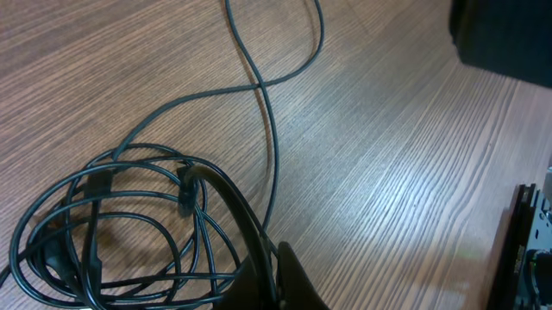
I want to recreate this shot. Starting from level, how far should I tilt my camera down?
61°
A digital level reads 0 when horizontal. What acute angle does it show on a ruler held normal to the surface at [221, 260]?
90°
